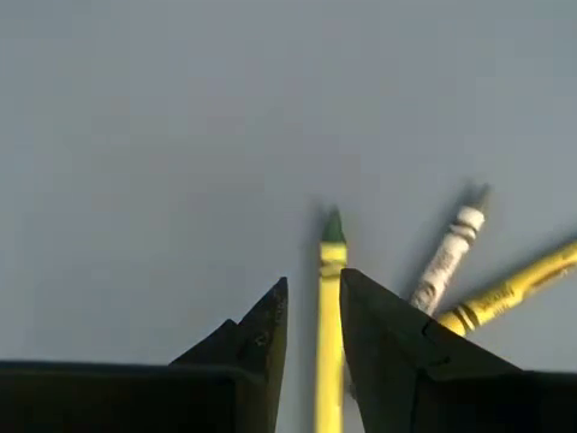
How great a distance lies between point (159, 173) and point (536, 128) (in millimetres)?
143

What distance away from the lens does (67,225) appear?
0.381ft

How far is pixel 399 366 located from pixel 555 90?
0.480 feet

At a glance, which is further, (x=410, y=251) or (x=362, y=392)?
(x=410, y=251)

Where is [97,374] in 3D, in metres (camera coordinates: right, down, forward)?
(-0.017, 0.014, 0.034)

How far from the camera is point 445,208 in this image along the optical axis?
5.76 inches

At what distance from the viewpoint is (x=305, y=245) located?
134mm

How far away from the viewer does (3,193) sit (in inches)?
4.40

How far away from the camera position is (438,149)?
0.145m

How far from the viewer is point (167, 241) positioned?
4.85 inches

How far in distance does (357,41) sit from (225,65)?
4.8 cm

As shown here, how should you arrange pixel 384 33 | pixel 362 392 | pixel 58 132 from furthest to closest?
1. pixel 384 33
2. pixel 58 132
3. pixel 362 392

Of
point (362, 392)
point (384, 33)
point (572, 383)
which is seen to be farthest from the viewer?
point (384, 33)

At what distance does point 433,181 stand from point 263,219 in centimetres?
6.4

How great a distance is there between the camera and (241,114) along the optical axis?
0.128 metres

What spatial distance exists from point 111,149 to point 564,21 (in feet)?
0.580

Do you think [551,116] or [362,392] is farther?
[551,116]

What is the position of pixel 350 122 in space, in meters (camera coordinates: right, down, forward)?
(0.021, -0.033, 0.137)

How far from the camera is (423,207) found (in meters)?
0.144

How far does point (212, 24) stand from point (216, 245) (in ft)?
0.237

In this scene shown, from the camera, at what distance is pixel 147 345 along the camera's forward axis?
12.2cm

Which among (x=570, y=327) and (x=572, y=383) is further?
(x=570, y=327)

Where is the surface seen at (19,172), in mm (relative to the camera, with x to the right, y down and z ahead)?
(-81, -13, 113)
